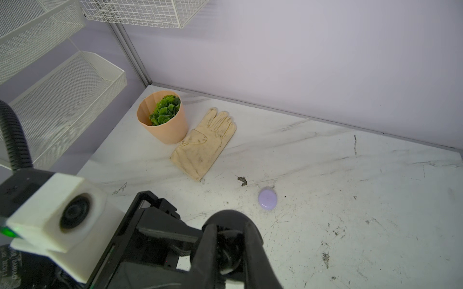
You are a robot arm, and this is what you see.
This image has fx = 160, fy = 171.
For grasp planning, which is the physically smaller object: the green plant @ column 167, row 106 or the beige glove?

the green plant

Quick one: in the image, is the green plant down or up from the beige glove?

up

